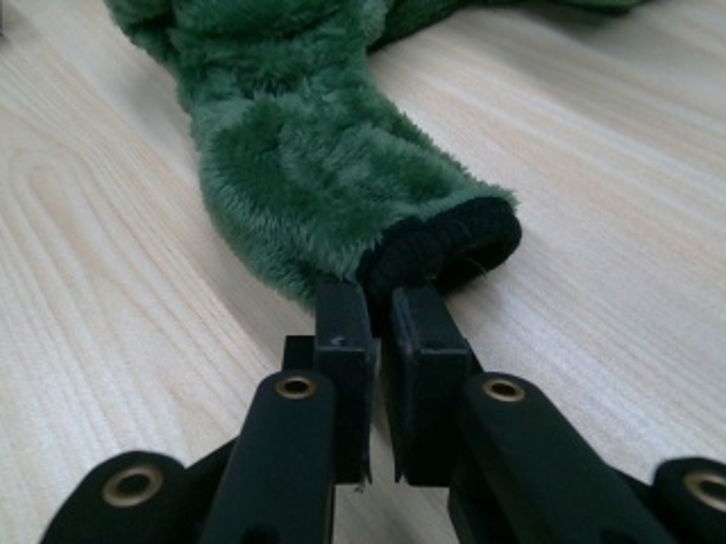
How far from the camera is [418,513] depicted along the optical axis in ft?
0.33

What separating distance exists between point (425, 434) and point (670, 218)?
9.7 cm

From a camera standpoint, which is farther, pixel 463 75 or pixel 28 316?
pixel 463 75

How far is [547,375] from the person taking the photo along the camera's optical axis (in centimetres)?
11.4

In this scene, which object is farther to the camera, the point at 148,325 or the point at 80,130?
the point at 80,130

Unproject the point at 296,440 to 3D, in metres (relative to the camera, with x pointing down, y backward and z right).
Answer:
(0.020, -0.057, -0.008)

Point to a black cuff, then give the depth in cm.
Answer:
(450, 243), 9.3 cm

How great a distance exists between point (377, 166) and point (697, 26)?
0.433ft

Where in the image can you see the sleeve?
(318, 146)

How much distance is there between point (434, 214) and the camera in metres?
0.10

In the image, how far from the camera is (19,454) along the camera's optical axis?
0.376 feet

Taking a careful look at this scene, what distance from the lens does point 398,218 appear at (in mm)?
94

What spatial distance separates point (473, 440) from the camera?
0.06 meters

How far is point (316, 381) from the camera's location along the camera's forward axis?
0.226 ft

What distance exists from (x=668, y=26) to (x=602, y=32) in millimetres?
20

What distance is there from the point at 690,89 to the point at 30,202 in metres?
0.21

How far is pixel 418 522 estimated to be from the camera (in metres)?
0.10

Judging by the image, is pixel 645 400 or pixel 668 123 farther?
pixel 668 123

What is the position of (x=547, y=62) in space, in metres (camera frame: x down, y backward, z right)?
(-0.067, -0.163, 0.059)
